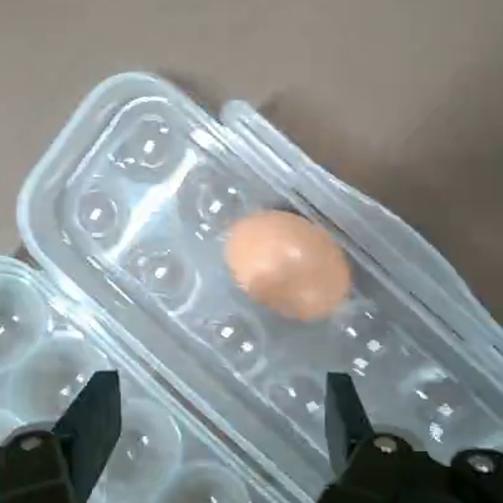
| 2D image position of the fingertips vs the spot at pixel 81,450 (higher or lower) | Higher. |
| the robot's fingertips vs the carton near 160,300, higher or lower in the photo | Lower. |
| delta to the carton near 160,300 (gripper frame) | 0.04 m to the left; 0.00 m up; 0.10 m forward. |
